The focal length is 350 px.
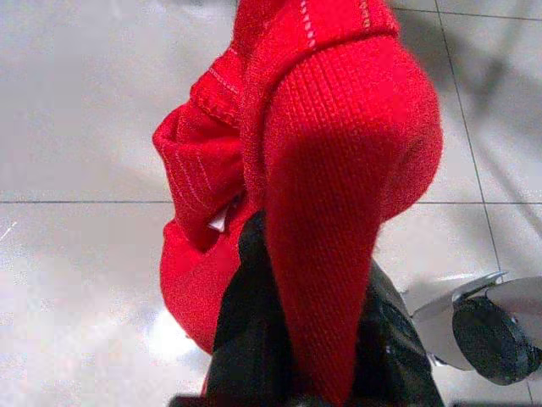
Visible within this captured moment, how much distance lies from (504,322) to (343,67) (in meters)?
0.353

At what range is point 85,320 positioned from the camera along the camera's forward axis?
0.574 metres

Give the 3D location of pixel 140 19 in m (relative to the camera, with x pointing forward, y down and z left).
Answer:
(0.742, -0.419, 0.293)

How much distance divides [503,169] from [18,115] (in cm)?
104.4

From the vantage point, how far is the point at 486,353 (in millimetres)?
323

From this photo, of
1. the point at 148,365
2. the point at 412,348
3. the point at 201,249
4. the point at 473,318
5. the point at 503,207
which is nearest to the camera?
the point at 412,348

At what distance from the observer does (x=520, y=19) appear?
35.90 inches

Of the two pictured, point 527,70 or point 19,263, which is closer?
point 19,263

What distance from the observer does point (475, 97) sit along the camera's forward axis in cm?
83.3

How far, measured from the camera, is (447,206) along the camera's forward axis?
0.735 m

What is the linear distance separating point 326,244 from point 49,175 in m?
0.723

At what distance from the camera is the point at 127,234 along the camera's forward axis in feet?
2.041

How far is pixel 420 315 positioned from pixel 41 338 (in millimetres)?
589

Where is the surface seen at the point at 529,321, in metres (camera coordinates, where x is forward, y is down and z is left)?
(0.302, 0.101, -0.230)

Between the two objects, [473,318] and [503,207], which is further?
[503,207]

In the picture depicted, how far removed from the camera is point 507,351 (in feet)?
1.001

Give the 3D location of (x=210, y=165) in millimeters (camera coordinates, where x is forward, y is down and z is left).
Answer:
(106, -13, 19)

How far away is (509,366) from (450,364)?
0.356ft

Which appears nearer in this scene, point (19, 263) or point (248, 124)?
point (248, 124)

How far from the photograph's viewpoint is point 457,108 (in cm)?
81.6

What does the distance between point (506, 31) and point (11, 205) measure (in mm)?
1227

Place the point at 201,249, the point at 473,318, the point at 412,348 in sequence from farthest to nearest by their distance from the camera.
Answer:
the point at 473,318 > the point at 201,249 > the point at 412,348

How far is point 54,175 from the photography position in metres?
0.634
